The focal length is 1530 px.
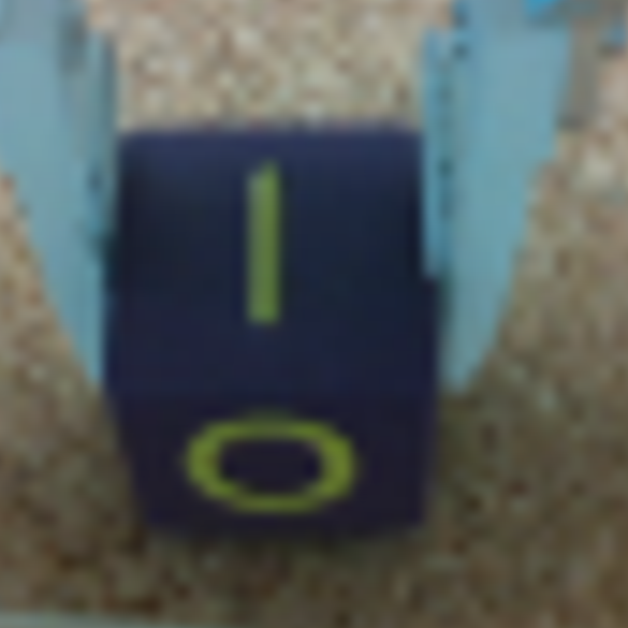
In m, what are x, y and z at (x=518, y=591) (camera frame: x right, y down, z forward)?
(0.025, 0.033, 0.186)

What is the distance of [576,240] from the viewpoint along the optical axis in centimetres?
21.0

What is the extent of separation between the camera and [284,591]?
0.19m

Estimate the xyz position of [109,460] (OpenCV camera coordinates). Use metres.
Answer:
(-0.026, 0.019, 0.198)

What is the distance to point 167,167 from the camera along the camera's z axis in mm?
183

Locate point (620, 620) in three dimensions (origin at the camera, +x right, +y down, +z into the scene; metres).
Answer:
(0.036, 0.036, 0.183)

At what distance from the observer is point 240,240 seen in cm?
17.8

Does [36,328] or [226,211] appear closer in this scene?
[226,211]

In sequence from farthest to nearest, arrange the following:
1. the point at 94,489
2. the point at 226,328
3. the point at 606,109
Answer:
1. the point at 606,109
2. the point at 94,489
3. the point at 226,328

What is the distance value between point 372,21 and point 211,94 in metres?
0.03

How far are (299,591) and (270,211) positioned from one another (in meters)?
0.05

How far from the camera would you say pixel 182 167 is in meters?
0.18

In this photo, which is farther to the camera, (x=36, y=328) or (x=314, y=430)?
(x=36, y=328)

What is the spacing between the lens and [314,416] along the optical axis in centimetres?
17.4

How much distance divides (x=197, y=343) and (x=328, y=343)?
0.01 m

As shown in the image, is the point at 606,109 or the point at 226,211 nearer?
the point at 226,211

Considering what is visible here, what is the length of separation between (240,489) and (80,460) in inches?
0.92

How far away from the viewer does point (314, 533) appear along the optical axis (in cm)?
18.7

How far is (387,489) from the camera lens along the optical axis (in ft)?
0.61

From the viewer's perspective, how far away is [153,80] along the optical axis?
9.04 inches

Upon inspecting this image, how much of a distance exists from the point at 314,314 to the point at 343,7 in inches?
3.04

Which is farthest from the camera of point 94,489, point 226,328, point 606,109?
point 606,109
